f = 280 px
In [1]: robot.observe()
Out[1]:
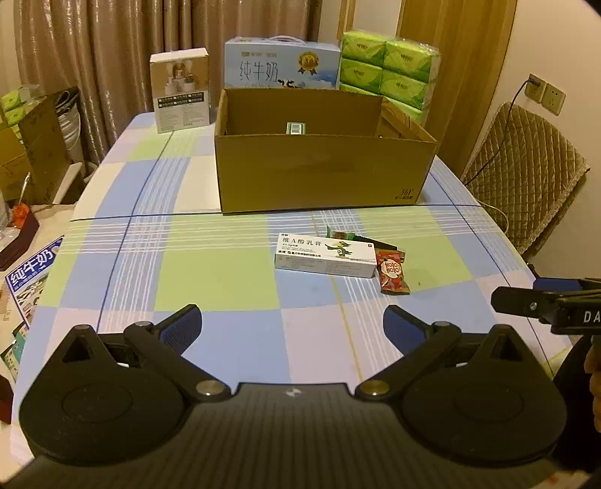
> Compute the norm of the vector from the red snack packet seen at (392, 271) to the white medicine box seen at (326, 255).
roughly 8.9 centimeters
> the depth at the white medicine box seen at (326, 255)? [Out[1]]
roughly 33.6 centimeters
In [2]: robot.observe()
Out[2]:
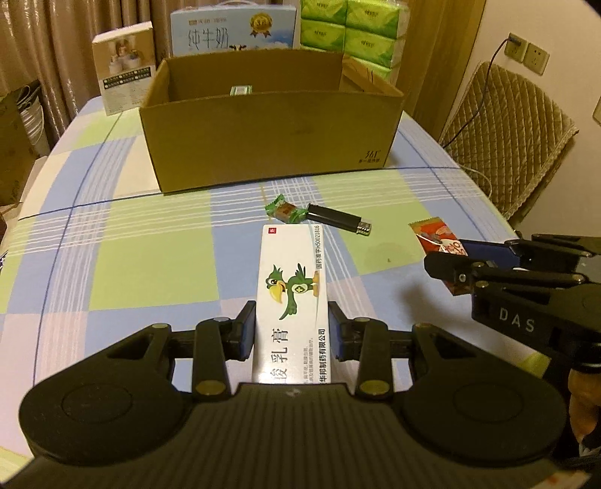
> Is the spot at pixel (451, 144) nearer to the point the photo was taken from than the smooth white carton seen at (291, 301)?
no
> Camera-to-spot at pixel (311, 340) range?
roughly 13.0 centimeters
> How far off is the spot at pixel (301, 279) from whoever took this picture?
roughly 14.8 centimeters
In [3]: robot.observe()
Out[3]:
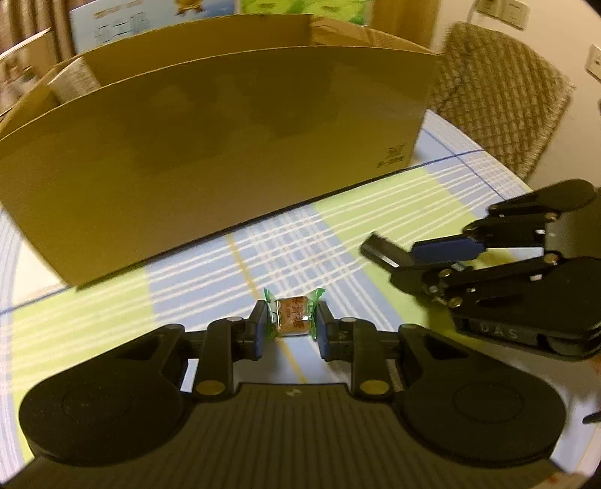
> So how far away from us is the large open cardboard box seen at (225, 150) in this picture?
roughly 15.4 centimeters
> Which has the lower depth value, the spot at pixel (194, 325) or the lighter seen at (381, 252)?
the spot at pixel (194, 325)
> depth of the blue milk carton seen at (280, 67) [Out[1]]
roughly 56.5 centimeters
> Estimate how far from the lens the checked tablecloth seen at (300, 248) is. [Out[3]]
roughly 20.5 centimeters
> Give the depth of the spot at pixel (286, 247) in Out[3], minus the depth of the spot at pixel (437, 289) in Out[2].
-8.2 centimeters
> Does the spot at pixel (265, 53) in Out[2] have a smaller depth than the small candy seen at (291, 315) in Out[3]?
no
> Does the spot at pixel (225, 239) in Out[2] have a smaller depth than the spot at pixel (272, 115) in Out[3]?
no
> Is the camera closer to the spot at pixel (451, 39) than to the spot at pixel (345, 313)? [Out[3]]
no
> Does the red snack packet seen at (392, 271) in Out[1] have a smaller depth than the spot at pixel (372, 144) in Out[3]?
no
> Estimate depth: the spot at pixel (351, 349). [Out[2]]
roughly 9.8 centimeters
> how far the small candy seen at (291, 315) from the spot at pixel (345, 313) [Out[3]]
roughly 4.4 centimeters
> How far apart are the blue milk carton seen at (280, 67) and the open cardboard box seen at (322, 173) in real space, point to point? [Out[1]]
roughly 36.2 centimeters
